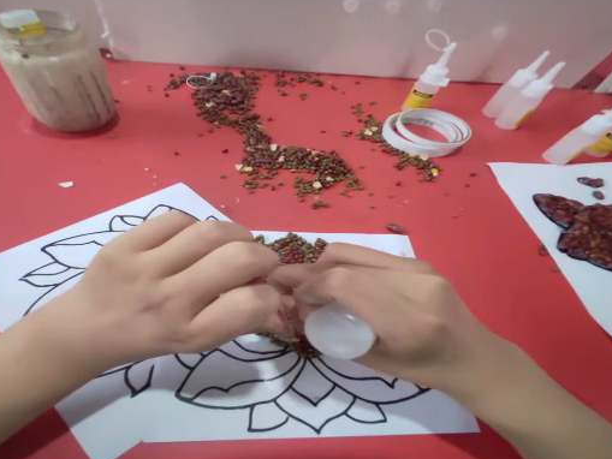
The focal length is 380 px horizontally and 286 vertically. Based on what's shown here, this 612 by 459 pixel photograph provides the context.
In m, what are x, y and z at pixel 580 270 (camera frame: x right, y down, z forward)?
(0.246, 0.050, 0.371)

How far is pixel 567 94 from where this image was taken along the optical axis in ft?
2.029

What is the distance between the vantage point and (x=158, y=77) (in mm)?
477

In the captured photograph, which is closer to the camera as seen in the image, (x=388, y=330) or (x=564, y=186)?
(x=388, y=330)

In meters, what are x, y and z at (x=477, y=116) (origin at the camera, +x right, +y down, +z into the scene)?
(0.223, -0.196, 0.539)

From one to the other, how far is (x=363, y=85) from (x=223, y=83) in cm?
19.6

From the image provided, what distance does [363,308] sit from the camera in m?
0.147

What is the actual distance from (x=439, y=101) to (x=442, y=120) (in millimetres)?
110

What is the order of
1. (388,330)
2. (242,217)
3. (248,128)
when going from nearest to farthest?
(388,330)
(242,217)
(248,128)

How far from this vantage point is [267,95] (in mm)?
488

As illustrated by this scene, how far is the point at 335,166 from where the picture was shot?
0.406 m

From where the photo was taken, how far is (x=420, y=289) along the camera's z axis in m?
0.161

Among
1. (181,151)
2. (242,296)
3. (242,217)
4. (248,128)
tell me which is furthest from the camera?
(248,128)

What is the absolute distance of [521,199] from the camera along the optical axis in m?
0.429

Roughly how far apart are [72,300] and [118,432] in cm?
12.1

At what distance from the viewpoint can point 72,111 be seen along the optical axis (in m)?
0.342

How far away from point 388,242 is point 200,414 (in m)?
0.234

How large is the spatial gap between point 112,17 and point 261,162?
309 millimetres

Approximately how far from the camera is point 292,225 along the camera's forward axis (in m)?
0.342

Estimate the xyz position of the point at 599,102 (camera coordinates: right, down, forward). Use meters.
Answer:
(0.428, -0.247, 0.623)

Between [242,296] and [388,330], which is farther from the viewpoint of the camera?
[388,330]

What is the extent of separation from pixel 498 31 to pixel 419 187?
0.316 meters

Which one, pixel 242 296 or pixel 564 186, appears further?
pixel 564 186
